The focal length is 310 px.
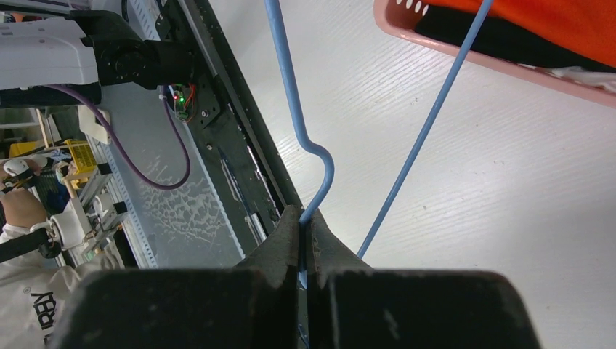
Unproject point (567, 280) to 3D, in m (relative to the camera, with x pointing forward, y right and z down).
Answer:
(0.253, 0.212, 0.085)

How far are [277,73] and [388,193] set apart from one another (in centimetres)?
19.9

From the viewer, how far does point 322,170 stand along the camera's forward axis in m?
0.38

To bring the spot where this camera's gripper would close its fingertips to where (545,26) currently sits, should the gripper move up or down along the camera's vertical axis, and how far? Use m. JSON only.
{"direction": "up", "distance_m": 0.092}

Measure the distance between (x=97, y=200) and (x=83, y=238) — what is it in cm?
14.9

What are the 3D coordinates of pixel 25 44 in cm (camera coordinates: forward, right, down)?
(31.9, -28.7, -13.4)

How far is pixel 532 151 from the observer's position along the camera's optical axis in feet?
0.81

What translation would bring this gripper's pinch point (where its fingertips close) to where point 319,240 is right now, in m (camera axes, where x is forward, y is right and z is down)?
(-0.052, 0.006, 0.003)

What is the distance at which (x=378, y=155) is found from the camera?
13.08 inches

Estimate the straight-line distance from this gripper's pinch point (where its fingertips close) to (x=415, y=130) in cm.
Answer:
19.5

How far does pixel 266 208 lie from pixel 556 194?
334 millimetres

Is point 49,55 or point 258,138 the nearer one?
point 49,55

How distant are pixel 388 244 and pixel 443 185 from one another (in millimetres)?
93

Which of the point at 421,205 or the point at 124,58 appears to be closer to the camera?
the point at 421,205

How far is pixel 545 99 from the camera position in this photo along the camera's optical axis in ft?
0.77

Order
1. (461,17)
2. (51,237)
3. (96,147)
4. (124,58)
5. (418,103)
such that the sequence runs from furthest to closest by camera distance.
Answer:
(51,237) → (96,147) → (124,58) → (418,103) → (461,17)

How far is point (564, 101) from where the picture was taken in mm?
229

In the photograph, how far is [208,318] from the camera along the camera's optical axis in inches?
1.23

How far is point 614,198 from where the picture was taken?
22.5 cm

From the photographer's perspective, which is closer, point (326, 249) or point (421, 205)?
point (326, 249)

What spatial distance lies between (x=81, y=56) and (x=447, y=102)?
0.39 metres

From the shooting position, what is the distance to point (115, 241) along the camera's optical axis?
1.07 m

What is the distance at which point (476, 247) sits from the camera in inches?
11.45

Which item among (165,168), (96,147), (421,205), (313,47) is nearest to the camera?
(421,205)

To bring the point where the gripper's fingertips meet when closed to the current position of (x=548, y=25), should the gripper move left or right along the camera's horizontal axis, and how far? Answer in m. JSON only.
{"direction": "right", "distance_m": 0.124}

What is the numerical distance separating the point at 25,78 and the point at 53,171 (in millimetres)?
3782

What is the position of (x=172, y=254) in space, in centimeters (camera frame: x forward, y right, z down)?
(67.8, -29.0, 17.0)
